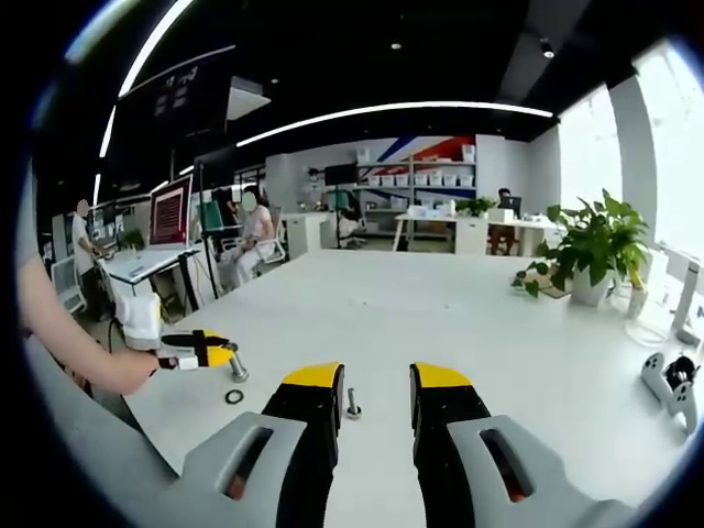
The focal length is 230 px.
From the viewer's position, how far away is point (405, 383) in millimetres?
324

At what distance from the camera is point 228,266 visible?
6.983ft

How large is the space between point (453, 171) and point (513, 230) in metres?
2.174

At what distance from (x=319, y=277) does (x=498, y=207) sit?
123.31 inches

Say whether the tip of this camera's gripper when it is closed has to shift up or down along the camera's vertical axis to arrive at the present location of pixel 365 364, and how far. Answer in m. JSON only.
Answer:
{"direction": "down", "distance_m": 0.124}

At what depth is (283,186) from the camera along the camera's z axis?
5981 millimetres

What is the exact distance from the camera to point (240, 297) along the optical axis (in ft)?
2.114

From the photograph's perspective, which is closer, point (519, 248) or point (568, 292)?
point (568, 292)

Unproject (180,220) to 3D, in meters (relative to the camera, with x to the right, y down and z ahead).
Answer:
(-0.607, -0.128, 0.550)

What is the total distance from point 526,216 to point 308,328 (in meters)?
3.526

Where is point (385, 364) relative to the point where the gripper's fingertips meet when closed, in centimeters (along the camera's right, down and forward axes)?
(1.4, 12.4, 24.3)

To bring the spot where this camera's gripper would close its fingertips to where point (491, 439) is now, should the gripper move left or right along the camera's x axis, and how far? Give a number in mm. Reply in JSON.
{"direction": "right", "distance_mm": 26}

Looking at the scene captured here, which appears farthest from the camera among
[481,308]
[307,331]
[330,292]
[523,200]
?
[523,200]

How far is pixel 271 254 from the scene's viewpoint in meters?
2.293

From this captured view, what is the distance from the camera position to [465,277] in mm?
760

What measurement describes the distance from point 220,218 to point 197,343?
5.615 ft

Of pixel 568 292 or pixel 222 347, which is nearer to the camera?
pixel 222 347

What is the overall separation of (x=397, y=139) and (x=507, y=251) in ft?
12.102

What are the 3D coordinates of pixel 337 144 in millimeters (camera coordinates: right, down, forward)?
(-882, -3050, 5530)

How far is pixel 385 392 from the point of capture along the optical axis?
1.009ft

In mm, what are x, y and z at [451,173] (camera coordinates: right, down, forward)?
(1851, -2003, 4839)

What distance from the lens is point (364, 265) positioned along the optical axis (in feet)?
3.074

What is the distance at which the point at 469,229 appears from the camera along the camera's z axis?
2.673m

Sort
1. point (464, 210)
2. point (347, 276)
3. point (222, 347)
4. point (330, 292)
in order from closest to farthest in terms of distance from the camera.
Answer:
point (222, 347)
point (330, 292)
point (347, 276)
point (464, 210)

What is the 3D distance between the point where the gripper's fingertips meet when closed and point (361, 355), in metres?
0.295

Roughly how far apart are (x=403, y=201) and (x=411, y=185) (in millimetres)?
459

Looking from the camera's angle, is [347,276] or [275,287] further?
[347,276]
